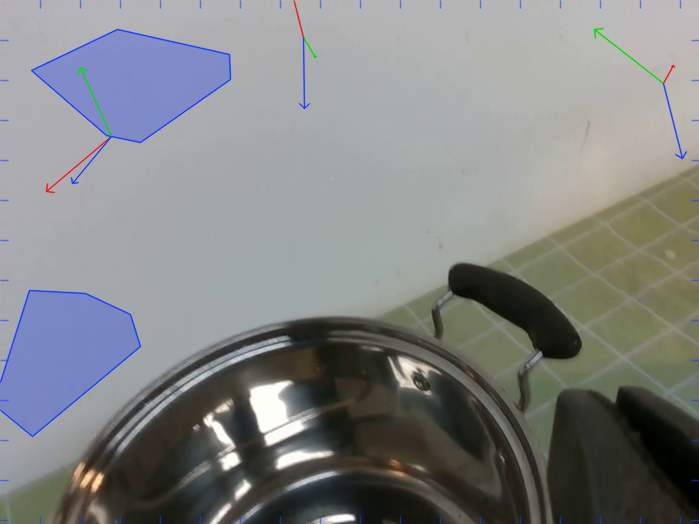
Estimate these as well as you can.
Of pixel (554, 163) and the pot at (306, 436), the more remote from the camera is pixel (554, 163).
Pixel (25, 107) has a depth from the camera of 32.2 cm.
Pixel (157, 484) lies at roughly 38.2 cm from the camera.
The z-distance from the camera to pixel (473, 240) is 51.5 cm.
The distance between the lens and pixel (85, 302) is 40.0 cm.
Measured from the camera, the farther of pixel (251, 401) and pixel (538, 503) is pixel (251, 401).
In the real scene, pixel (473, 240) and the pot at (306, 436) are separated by 20.3 cm, point to point.
